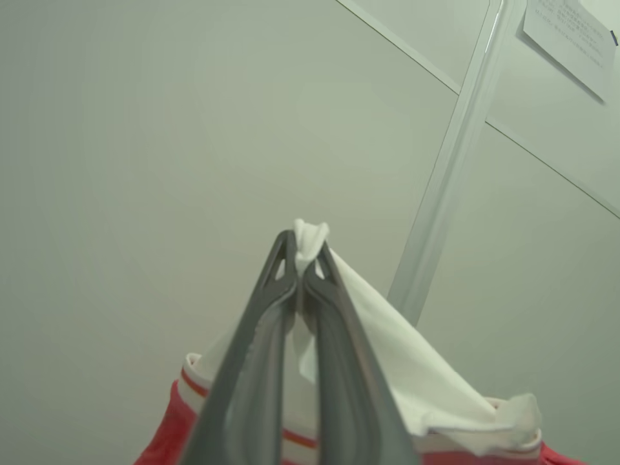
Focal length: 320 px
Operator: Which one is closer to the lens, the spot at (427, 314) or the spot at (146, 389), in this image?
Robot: spot at (146, 389)
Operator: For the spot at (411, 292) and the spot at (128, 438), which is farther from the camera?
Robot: spot at (411, 292)
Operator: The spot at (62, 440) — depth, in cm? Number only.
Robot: 35.0
